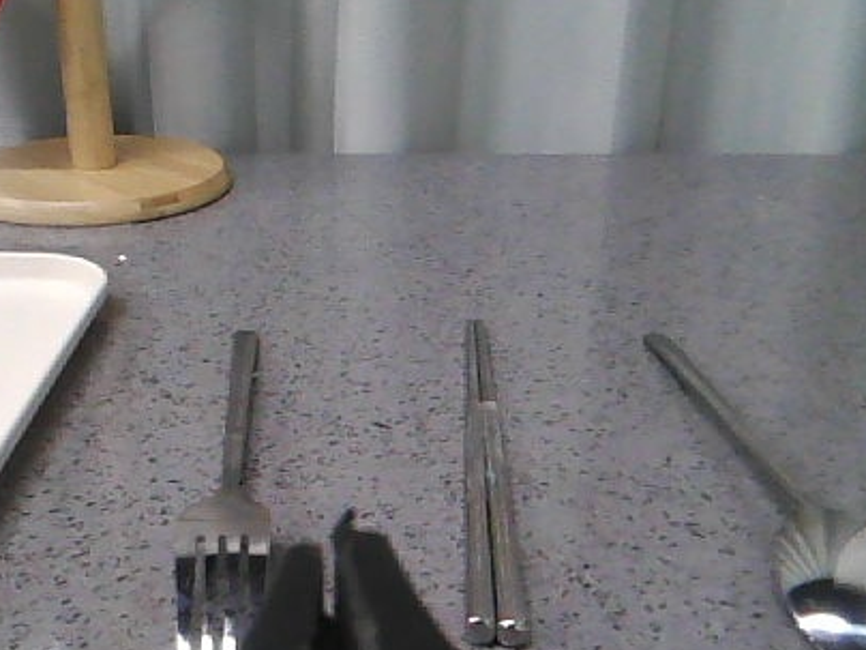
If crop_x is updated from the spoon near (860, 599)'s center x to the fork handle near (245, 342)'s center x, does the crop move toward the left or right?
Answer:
left
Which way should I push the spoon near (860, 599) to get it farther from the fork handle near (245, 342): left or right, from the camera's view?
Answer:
right
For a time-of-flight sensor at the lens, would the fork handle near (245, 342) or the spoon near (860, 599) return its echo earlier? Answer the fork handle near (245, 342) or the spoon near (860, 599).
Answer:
the spoon
